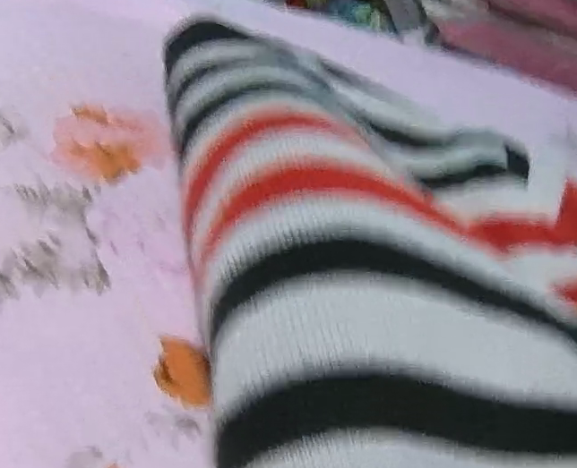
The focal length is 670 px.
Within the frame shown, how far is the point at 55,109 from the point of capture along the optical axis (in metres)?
0.301

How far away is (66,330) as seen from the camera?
0.214 m

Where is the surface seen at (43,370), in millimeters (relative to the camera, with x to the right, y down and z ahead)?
(-78, 40, 198)

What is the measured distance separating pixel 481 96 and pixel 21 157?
0.342 m

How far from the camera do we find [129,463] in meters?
0.182

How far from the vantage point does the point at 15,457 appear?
0.566 ft

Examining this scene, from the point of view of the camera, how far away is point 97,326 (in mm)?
220

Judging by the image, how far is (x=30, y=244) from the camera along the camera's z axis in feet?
0.777

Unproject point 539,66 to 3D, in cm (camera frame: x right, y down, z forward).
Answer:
(37.3, -26.8, 95.7)

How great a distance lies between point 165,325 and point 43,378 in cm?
4.9

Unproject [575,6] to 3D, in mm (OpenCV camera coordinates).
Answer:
(475, -413, 1041)

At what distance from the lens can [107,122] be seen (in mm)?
307

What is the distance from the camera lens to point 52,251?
0.238 m

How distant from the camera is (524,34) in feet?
3.148

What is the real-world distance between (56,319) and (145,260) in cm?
4.6
